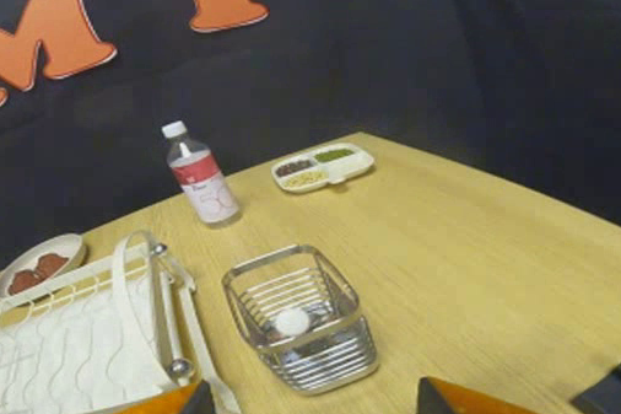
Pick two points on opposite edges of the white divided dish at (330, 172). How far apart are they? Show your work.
Physical size ≈ 16.3 cm
Opposite edges: (273, 179), (370, 154)
Size in the image = √((370 − 273)² + (179 − 154)²) = 100 px
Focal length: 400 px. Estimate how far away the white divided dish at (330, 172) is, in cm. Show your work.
Depth = focal length × physical size / size in the image = 400 × 16.3 / 100 = 65.2 cm
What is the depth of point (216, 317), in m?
0.392
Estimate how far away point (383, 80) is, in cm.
76.7
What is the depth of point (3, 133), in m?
0.597
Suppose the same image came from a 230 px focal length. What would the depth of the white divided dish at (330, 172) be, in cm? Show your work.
Depth = focal length × physical size / size in the image = 230 × 16.3 / 100 = 37.5 cm
